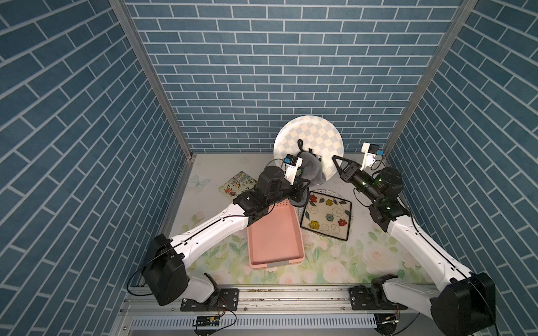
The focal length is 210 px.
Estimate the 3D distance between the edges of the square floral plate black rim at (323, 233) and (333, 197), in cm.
19.0
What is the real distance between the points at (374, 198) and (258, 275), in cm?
52.6
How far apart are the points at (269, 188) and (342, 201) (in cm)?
55.2
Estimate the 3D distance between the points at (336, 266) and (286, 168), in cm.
48.5
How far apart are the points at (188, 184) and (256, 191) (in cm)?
65.0
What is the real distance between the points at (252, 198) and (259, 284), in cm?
41.7
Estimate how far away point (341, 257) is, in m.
0.852
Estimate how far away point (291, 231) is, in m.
0.922
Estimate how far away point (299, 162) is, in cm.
65.3
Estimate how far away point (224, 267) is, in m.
0.825
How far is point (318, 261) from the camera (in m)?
0.837
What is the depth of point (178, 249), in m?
0.428
